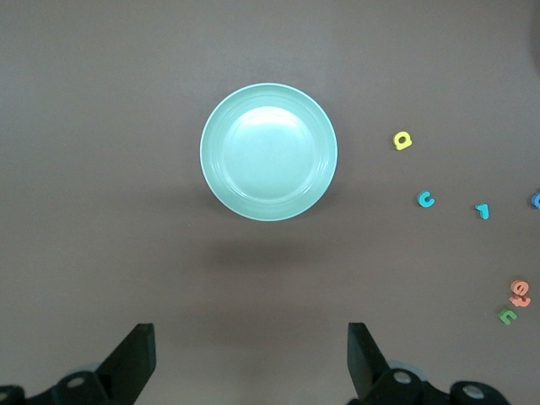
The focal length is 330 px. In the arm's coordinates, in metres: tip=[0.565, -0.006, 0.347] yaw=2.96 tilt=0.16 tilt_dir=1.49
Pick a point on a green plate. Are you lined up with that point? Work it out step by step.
Green plate: pixel (268, 152)
Where the gripper would land: (261, 190)
Error right in the image ≈ 0.011 m
Error up in the image ≈ 0.057 m
Image right, in the arm's axes = (cos(yaw), sin(yaw)) = (cos(2.96), sin(2.96)) = (-0.984, 0.181)
Image up, in the arm's axes = (-sin(yaw), cos(yaw)) = (-0.181, -0.984)
Move = error right * image right + error up * image up = 0.011 * (-0.984, 0.181) + 0.057 * (-0.181, -0.984) = (-0.021, -0.054) m
Target = tip + move = (0.565, -0.006) + (-0.021, -0.054) = (0.544, -0.060) m
Distance to move = sqrt((-0.021)^2 + (-0.054)^2) = 0.058 m
Lined up (within 0.02 m)? 0.058 >= 0.02, so no
